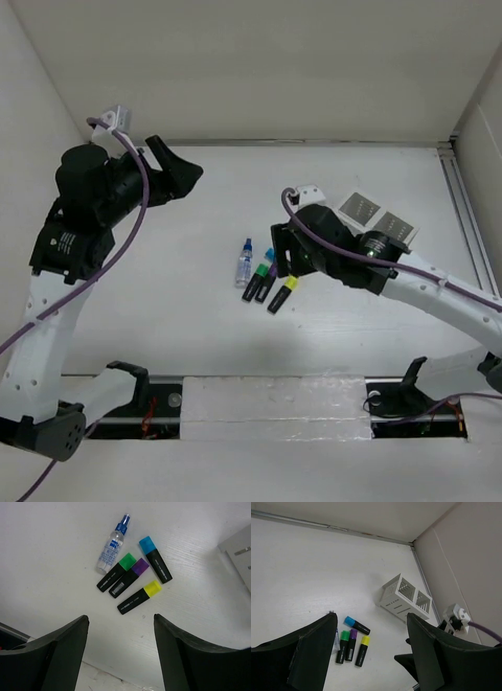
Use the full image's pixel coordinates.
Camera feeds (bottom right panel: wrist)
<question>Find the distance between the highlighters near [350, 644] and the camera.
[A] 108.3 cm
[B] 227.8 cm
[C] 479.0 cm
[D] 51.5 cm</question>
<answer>[D] 51.5 cm</answer>
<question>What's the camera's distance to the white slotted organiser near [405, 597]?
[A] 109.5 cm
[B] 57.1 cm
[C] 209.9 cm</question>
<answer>[B] 57.1 cm</answer>
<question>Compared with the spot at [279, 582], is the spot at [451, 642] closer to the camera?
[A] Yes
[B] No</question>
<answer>[A] Yes</answer>
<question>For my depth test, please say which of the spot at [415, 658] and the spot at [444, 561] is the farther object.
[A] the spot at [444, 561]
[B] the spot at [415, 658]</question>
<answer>[A] the spot at [444, 561]</answer>
